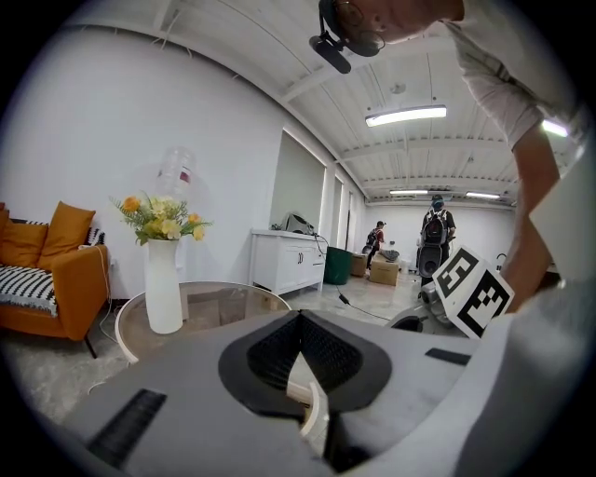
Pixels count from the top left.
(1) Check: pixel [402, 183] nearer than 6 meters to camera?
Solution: Yes
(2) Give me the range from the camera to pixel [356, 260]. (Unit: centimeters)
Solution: I'd estimate 320.3 centimeters.
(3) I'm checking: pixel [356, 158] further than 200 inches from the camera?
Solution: No
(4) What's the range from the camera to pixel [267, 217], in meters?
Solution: Looks like 1.840 meters.
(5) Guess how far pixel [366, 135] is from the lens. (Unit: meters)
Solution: It's about 2.304 meters away.
